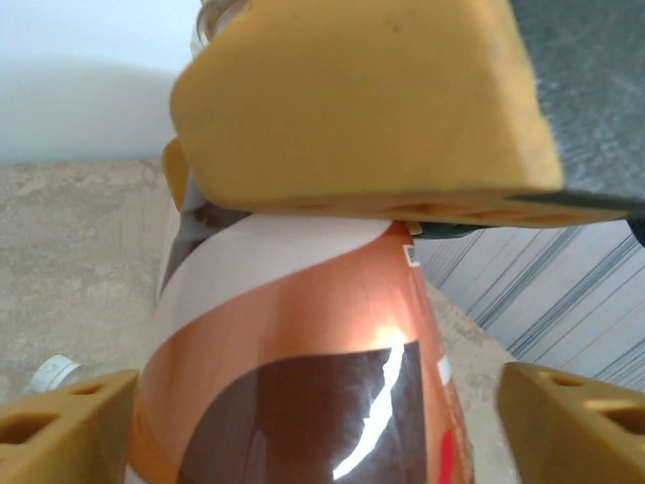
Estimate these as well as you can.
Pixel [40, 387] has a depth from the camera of 295 mm.
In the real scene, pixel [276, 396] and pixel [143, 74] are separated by 636 mm, point to point.
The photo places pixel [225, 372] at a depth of 62 mm.
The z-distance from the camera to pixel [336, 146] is 45 mm.
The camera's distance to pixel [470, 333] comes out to 658 mm.
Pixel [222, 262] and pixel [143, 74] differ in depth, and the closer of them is pixel [222, 262].
